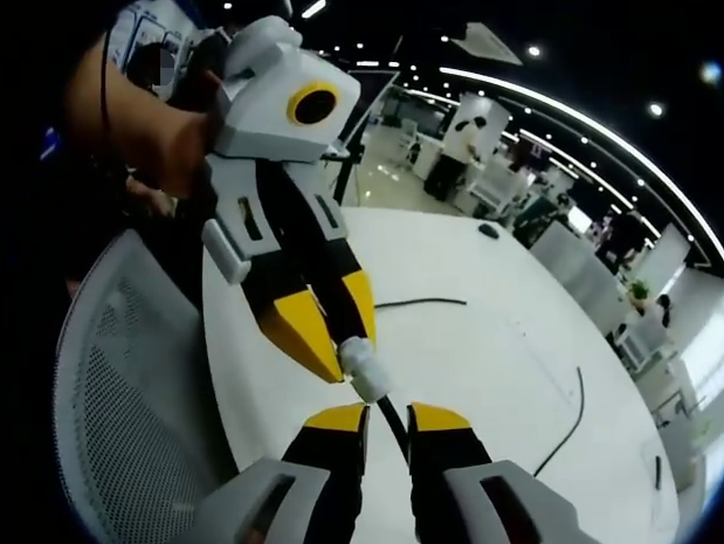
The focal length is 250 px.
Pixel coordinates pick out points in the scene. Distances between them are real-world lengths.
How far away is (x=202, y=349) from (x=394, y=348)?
277 millimetres

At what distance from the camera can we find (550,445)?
0.851 feet

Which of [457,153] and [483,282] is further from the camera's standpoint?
[457,153]

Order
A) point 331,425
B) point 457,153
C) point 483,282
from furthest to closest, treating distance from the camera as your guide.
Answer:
point 457,153
point 483,282
point 331,425

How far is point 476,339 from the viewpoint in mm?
421

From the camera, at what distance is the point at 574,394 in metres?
0.36

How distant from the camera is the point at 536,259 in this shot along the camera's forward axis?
93.5cm

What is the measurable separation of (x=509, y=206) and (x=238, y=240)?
337.0 cm

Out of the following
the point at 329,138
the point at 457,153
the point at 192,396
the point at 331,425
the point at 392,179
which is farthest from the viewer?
the point at 392,179

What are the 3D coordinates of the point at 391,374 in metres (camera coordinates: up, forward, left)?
(-0.142, 0.320, -0.039)

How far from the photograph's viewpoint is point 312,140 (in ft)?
0.47

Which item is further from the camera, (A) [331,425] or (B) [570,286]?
(B) [570,286]

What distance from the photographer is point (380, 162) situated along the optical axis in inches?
159.51

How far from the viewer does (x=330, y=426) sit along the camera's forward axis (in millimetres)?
77

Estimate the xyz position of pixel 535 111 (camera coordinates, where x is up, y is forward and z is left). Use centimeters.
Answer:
(349.2, 344.1, -355.0)

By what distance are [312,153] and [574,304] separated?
1106 millimetres

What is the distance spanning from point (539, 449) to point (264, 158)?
1.726 feet

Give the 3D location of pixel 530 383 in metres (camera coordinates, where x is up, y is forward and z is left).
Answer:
(-0.216, 0.368, -0.329)

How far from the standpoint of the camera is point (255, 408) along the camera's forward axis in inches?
9.09

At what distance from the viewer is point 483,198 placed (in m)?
2.67

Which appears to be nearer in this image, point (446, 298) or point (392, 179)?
point (446, 298)

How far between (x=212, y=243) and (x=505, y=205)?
3143mm

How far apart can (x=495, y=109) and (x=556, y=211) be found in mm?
4046
